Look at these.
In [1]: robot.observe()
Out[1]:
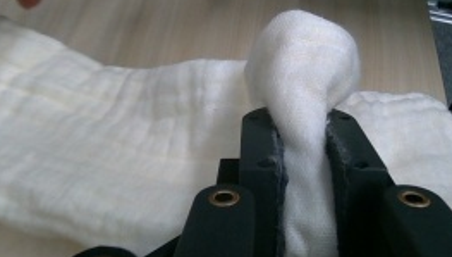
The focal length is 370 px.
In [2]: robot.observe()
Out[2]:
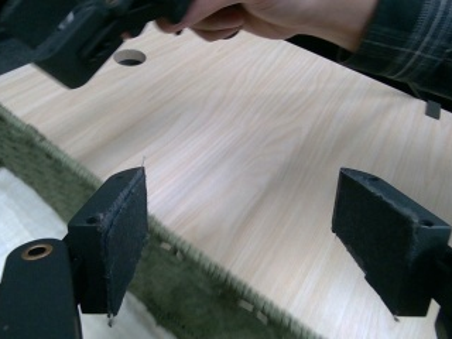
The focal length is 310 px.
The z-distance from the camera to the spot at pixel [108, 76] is 43 centimeters.
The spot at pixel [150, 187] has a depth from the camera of 32 centimeters.
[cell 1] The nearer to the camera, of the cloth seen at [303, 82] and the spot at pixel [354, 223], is the spot at pixel [354, 223].
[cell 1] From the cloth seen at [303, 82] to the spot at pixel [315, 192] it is 4 centimeters.
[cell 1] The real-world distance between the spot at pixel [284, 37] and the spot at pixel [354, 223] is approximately 7 centimeters.
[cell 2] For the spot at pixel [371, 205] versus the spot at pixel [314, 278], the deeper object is the spot at pixel [314, 278].
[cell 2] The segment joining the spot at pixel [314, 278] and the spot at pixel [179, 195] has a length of 15 centimeters.
